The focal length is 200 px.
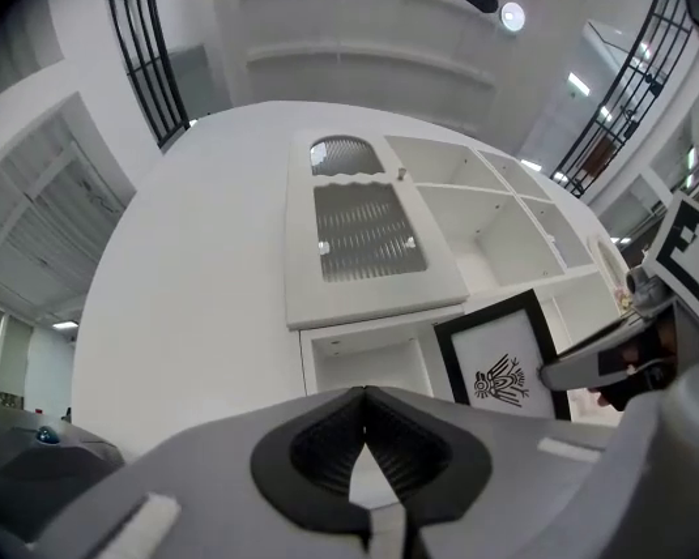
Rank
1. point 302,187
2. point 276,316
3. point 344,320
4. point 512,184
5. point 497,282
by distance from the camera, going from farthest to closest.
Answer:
point 512,184 > point 497,282 > point 276,316 > point 302,187 > point 344,320

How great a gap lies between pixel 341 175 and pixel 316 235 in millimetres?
194

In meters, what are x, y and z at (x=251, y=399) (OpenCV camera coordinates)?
(-0.249, 0.292, 0.417)

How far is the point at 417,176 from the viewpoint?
767 millimetres

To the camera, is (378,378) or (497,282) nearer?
(378,378)

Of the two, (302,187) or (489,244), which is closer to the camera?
(302,187)

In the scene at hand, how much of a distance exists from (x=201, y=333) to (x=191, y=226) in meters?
0.484

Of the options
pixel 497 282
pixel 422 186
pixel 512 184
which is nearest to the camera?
pixel 422 186

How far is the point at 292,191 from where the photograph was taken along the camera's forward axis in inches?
15.76

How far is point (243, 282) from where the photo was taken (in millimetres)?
571

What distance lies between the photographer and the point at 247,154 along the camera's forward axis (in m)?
0.981

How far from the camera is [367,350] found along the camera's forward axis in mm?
484

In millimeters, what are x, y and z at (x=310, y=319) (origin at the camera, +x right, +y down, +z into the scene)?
(-54, 55, 267)

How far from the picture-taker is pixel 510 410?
0.138 metres

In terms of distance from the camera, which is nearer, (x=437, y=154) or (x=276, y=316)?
(x=276, y=316)

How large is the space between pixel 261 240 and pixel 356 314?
0.517 m

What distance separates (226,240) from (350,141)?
0.534 metres

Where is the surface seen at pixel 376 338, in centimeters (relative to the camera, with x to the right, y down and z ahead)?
(5.0, 11.0, 35.1)

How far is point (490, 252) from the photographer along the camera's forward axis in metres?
0.641

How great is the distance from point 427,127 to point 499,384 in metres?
1.925

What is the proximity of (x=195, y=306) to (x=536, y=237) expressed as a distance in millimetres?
1067

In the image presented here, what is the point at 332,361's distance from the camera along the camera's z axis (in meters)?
0.469

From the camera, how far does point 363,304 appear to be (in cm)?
28.0
